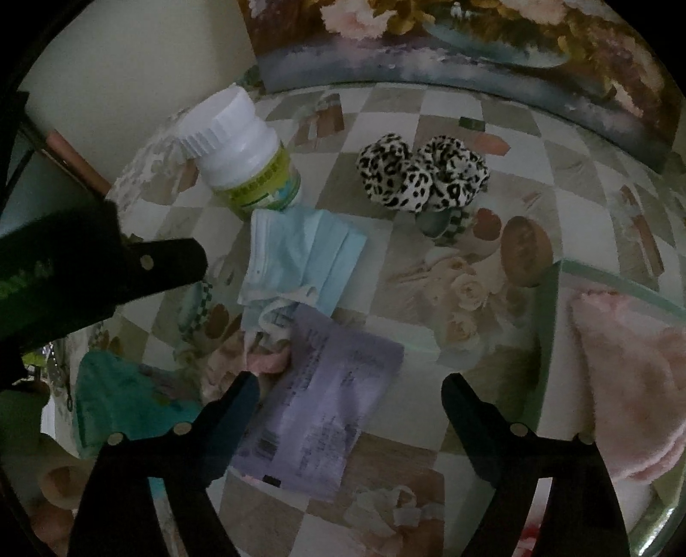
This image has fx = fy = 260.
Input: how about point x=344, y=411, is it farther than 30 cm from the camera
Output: No
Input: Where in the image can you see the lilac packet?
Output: x=330, y=407
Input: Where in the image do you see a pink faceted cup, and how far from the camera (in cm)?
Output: Not in the image
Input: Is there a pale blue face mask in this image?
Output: Yes
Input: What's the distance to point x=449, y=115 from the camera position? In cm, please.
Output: 19.7 cm
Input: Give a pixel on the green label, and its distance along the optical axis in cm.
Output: x=263, y=186, 15.3 cm
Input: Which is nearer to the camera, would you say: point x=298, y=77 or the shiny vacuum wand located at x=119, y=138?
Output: Not found
